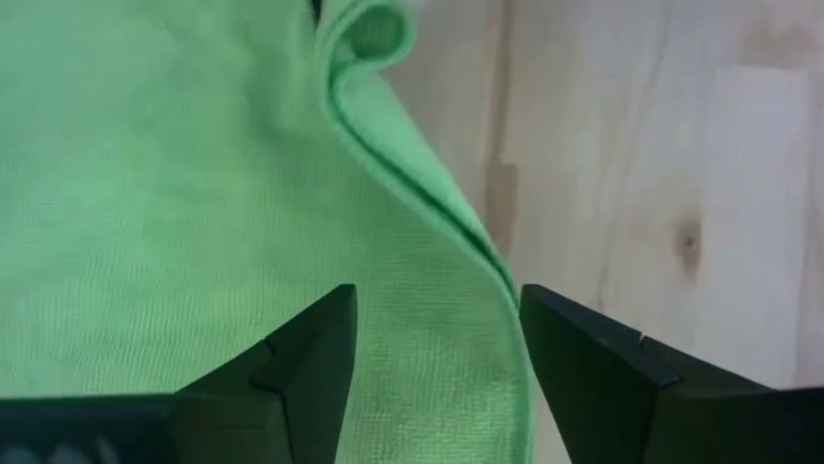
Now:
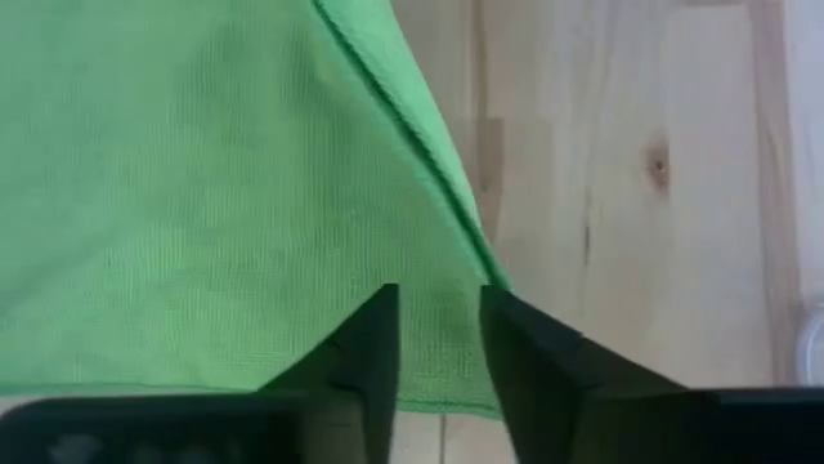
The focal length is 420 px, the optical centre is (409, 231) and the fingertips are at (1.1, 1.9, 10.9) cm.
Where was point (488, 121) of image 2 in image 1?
[502, 166]
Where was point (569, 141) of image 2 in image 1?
[591, 201]
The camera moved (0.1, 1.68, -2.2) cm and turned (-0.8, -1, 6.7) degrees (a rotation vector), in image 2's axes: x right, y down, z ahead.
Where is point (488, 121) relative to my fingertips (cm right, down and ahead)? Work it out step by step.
Match in image 1: (502, 166)
Lens distortion: small
With the camera's turn undone = (502, 166) rotated by (0.8, 1, -6.7) degrees = (501, 149)
Shift in y = 149 − 121 = 28 px
Pixels from centre = 149 − 231 = -82 px
Depth = (focal length × move down − pixels from centre × move ahead) / shift = (420 × 1.68 − (-82) × (-2.2)) / 28 = (705.6 − 180.4) / 28 = 525.2 / 28 = 18.8 cm
Right of the camera = (x − centre x) × depth / focal length = (488 − 409) × 18.8 / 420 = 3.5 cm
Down from the camera = (y − centre y) × depth / focal length = (121 − 231) × 18.8 / 420 = -4.9 cm
Offset = (right, down, depth) − fingertips = (3.5, -4.9, 18.8) − (1.1, 1.9, 10.9) = (2.4, -6.8, 7.9) cm
Between the fingers? no
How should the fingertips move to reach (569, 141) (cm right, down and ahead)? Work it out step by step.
Match in image 1: (591, 201)
Lens distortion: small
With the camera's turn undone = (591, 201) rotated by (0.8, 1, -6.7) degrees = (595, 173)
Shift in y = 173 − 141 = 32 px
Pixels from centre = 173 − 231 = -58 px
Depth = (focal length × move down − pixels from centre × move ahead) / shift = (420 × 1.68 − (-58) × (-2.2)) / 32 = (705.6 − 127.6) / 32 = 578 / 32 = 18.1 cm
Right of the camera = (x − centre x) × depth / focal length = (569 − 409) × 18.1 / 420 = 6.9 cm
Down from the camera = (y − centre y) × depth / focal length = (141 − 231) × 18.1 / 420 = -3.9 cm
Offset = (right, down, depth) − fingertips = (6.9, -3.9, 18.1) − (1.1, 1.9, 10.9) = (5.8, -5.8, 7.2) cm
Between the fingers? no
